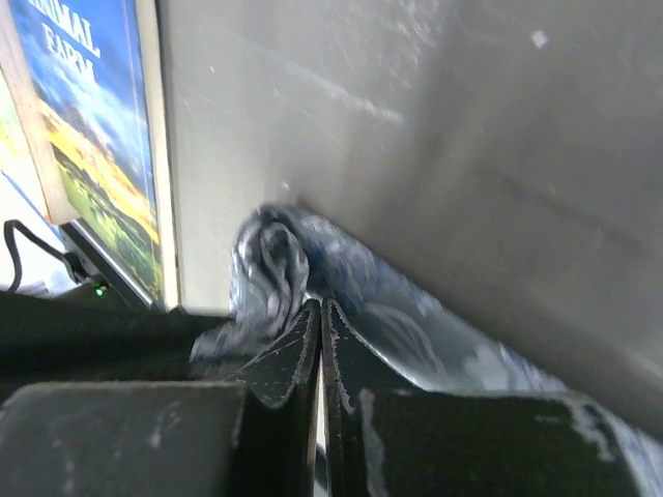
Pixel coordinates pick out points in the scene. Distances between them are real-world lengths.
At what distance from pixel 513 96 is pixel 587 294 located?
48 millimetres

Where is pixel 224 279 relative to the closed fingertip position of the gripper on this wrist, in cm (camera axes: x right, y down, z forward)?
(-5.3, -0.6, 6.5)

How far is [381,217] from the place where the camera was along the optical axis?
12.4 centimetres

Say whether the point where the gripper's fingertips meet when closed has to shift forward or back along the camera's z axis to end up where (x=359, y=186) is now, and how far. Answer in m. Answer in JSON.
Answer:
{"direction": "back", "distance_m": 0.024}

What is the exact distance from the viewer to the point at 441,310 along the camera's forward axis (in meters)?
0.12

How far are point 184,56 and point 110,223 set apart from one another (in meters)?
0.16

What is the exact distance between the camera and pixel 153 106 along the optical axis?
0.578ft

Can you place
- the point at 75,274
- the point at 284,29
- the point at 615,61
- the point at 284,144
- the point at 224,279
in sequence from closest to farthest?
the point at 615,61 < the point at 284,29 < the point at 284,144 < the point at 224,279 < the point at 75,274

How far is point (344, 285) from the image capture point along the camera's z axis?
135mm

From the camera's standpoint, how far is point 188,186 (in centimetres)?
19.9

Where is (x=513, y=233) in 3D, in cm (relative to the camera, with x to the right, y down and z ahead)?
(4.4, -0.4, 9.8)

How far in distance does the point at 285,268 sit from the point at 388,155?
5.2 centimetres

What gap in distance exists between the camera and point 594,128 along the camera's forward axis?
0.08 metres

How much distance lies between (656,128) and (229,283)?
18.4cm

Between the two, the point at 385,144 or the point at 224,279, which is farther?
the point at 224,279

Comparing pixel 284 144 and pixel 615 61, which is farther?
pixel 284 144

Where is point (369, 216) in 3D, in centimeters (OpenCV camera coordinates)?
(1.2, -1.1, 12.7)

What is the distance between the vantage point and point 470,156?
0.319 feet

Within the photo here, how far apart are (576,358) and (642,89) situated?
63mm

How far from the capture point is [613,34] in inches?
2.78

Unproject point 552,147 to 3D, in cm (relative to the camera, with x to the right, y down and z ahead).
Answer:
(4.6, -2.2, 8.4)

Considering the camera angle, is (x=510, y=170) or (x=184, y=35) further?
(x=184, y=35)

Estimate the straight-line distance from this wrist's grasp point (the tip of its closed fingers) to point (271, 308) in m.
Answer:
0.03

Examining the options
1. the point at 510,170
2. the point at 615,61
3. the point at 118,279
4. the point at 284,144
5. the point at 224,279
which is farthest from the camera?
the point at 118,279

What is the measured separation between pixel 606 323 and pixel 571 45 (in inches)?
2.37

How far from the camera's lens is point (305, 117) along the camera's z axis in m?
0.13

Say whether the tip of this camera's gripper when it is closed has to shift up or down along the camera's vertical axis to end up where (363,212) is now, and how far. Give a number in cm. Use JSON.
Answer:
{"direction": "up", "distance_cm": 3.2}
